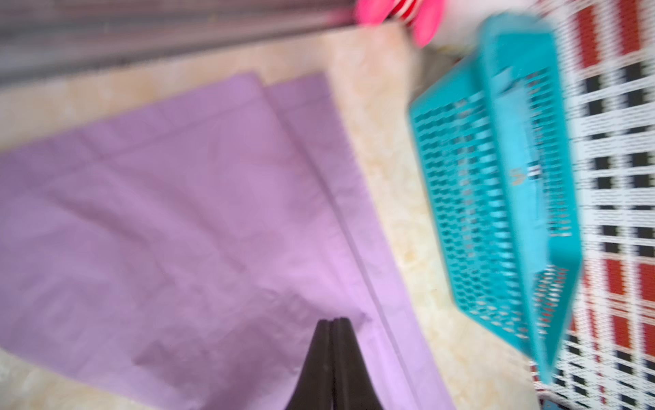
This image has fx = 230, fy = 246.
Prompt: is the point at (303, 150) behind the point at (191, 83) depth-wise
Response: yes

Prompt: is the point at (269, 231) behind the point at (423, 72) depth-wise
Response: no

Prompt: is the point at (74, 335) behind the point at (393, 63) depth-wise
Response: no

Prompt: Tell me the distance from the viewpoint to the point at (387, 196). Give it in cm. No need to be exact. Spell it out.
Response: twenty-five centimetres

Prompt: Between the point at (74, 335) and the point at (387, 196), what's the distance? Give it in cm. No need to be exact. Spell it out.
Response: twenty-five centimetres

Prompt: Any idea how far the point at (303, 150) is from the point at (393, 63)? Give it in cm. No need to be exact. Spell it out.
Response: sixteen centimetres

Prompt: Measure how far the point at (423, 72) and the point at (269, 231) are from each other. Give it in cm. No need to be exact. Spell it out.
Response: twenty-eight centimetres

